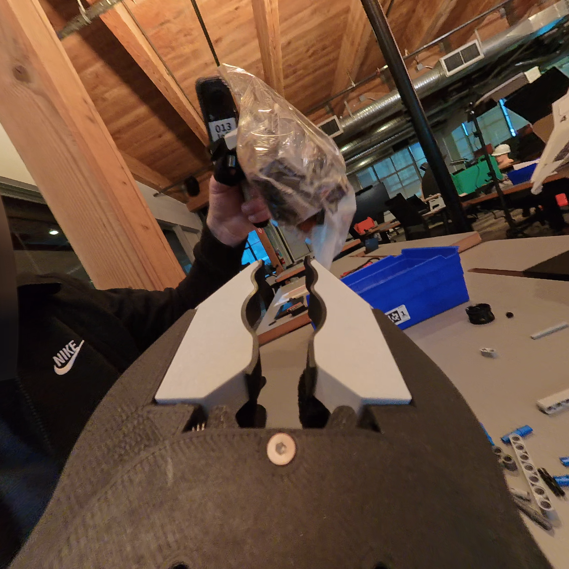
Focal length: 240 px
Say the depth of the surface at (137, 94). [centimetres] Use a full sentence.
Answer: The camera is separated from the surface at (137, 94) by 275.3 cm.
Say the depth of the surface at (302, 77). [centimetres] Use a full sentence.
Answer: The camera is separated from the surface at (302, 77) by 374.8 cm.
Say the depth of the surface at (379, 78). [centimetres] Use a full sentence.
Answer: The camera is separated from the surface at (379, 78) by 478.2 cm.
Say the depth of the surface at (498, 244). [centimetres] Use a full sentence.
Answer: The camera is separated from the surface at (498, 244) by 62.6 cm.
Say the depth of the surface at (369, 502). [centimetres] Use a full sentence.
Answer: The camera is separated from the surface at (369, 502) by 4.3 cm.
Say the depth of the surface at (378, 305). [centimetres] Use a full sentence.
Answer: The camera is separated from the surface at (378, 305) by 43.0 cm.
